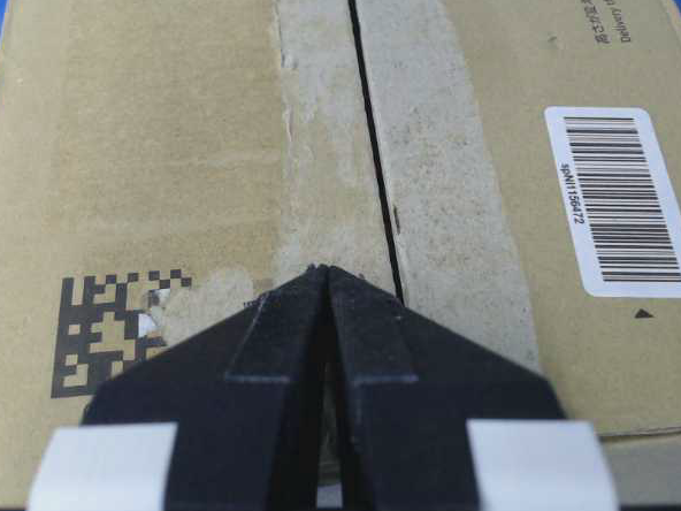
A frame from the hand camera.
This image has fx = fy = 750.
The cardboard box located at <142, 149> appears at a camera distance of 15.3 centimetres.
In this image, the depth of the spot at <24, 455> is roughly 12.2 centimetres.
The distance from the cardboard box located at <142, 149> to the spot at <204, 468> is 9.1 centimetres.
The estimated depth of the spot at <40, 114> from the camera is 15.9 centimetres.
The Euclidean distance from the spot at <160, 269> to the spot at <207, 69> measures 5.0 centimetres.
